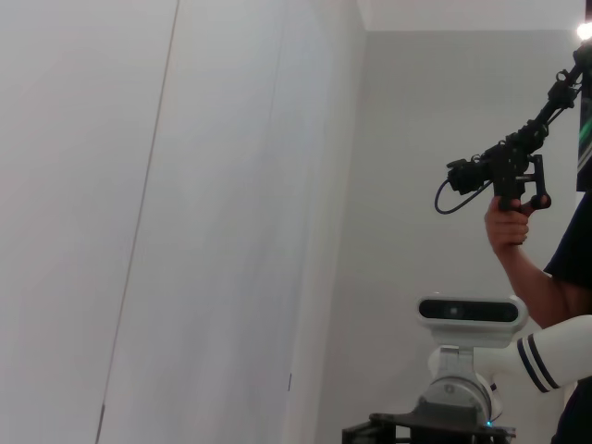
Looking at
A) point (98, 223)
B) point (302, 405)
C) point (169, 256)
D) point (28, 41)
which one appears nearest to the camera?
point (28, 41)

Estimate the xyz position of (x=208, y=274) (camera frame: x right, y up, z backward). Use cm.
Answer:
(-12.6, -7.7, -87.4)

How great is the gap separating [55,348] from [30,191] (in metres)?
0.160

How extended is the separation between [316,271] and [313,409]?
412 mm

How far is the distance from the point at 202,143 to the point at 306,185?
1.771 feet

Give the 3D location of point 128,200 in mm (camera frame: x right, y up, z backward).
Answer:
(-187, 28, -654)

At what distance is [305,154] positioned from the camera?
1.294m

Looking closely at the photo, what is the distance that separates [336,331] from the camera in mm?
1679

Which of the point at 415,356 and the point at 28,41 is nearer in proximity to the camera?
the point at 28,41

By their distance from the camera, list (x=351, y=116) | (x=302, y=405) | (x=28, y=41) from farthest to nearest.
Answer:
(x=351, y=116), (x=302, y=405), (x=28, y=41)

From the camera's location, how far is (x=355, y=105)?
1739 mm

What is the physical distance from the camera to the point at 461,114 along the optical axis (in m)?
1.694

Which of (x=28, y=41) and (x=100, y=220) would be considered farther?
(x=100, y=220)

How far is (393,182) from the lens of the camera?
5.602ft

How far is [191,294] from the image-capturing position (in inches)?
32.66

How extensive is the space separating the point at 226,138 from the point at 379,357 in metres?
0.984

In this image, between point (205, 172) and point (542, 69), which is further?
point (542, 69)

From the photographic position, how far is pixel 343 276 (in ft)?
5.573

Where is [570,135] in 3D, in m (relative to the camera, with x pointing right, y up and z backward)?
(0.795, 0.253, -1.615)

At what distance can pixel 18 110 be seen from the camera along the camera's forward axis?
1.607ft

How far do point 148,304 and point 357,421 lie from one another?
1.089m

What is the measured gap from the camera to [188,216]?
794 mm

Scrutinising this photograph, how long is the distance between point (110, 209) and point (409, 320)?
1.188 meters
